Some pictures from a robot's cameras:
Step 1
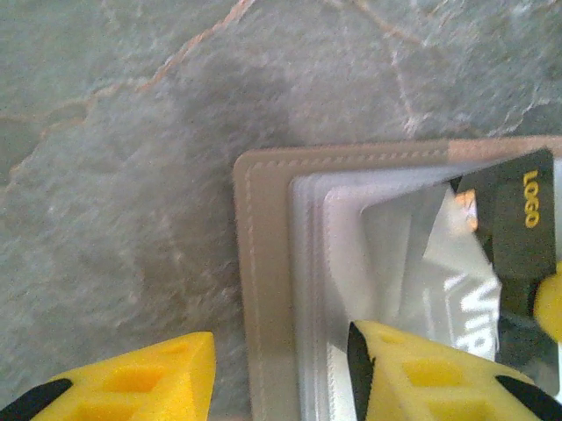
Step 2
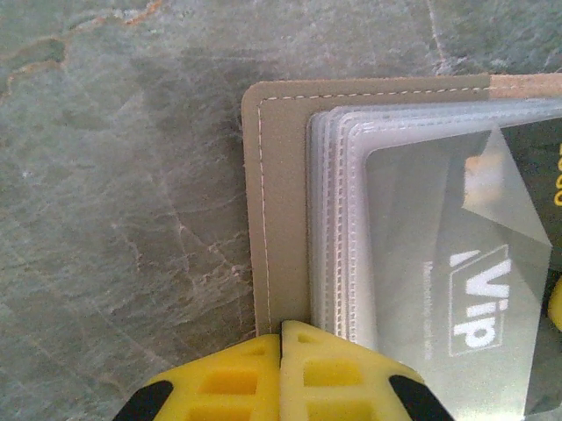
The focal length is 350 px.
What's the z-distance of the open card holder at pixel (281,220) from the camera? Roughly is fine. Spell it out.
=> Eight centimetres
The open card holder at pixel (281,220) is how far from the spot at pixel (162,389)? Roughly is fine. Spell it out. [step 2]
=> Four centimetres
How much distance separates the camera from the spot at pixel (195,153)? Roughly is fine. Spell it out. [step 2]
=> Eight centimetres
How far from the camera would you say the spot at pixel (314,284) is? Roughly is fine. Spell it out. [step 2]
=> Eight centimetres
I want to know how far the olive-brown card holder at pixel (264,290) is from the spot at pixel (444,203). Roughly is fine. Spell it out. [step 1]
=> Five centimetres
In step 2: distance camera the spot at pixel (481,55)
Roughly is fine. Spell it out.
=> Eight centimetres
